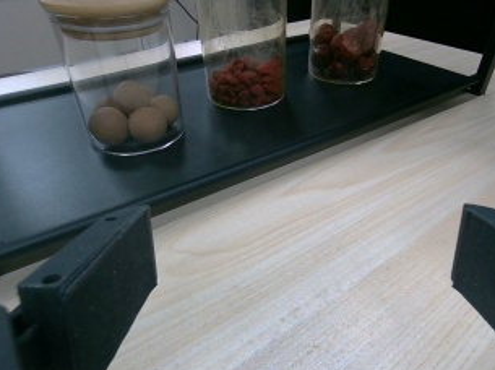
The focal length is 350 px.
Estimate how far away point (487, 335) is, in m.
0.136
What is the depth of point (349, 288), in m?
0.154
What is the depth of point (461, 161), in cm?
23.4
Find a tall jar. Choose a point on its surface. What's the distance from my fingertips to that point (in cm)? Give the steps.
Where the fingertips would meet: at (305, 218), depth ≈ 11.4 cm
Tall jar: at (112, 31), depth ≈ 18.0 cm
Forward = object depth - fingertip depth = 18.0 - 11.4 = 6.6 cm
Right of the fingertips ≈ -9.3 cm
Down from the fingertips ≈ -9.1 cm
Distance = √(forward² + right² + down²) = √(6.6² + (-9.3)² + (-9.1)²) = 14.6 cm
